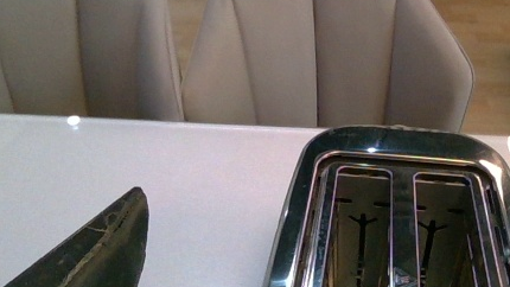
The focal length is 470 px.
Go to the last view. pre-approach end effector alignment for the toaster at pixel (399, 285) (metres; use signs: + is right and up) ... [+0.044, -0.144]
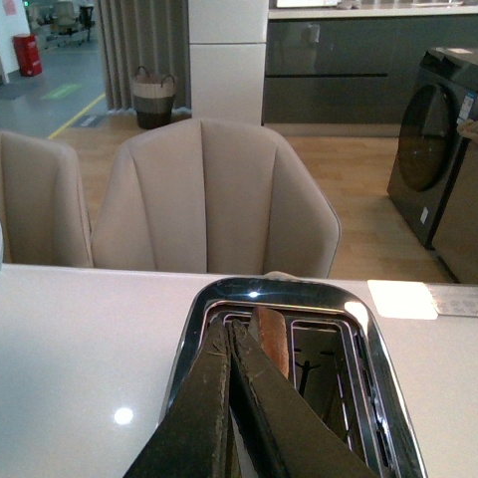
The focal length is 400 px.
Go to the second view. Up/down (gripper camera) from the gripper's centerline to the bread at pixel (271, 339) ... down
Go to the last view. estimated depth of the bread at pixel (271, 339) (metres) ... 0.236
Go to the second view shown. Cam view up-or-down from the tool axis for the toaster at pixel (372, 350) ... down
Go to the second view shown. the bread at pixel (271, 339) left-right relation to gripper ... right
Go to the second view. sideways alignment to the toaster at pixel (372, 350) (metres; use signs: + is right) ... +0.122
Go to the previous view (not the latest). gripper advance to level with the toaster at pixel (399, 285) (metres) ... 0.095
